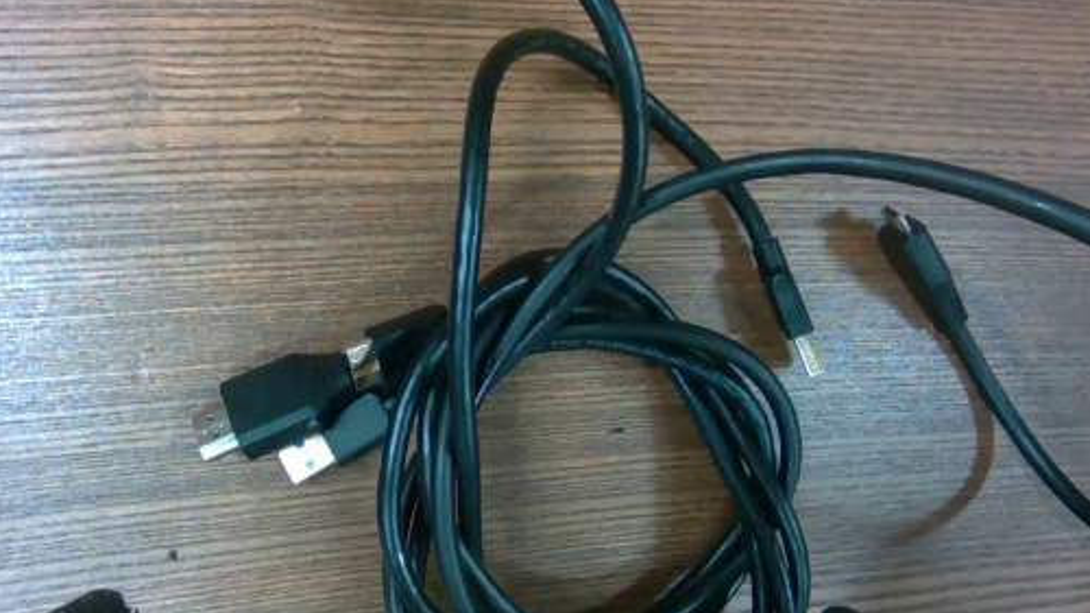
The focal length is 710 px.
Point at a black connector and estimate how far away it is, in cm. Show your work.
Location: (903, 238)
Endpoints: (885, 208), (959, 326)
Span in the image = √((959 - 885)² + (326 - 208)²) = 139 px
Actual span ≈ 4.3 cm
Depth = focal length · actual span / span in the image = 710 · 4.3 / 139 = 22.0 cm
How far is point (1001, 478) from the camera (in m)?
0.23
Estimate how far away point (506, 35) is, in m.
0.19
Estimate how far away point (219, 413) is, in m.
0.18
